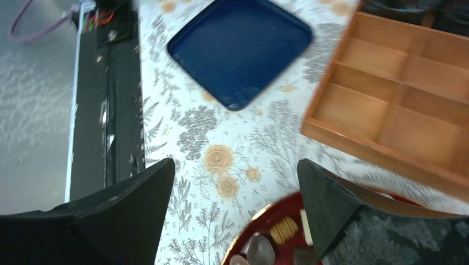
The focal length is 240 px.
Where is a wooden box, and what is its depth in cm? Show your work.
Location: (388, 110)
Endpoints: (383, 167), (439, 31)
Size in pixels = √((439 − 383)² + (167 − 31)²) = 147 px
Actual size ≈ 18.0 cm
Depth = focal length × actual size / size in pixels = 240 × 18.0 / 147 = 29.4 cm
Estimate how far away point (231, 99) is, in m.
0.357
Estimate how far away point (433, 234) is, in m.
0.048
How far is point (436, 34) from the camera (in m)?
0.288
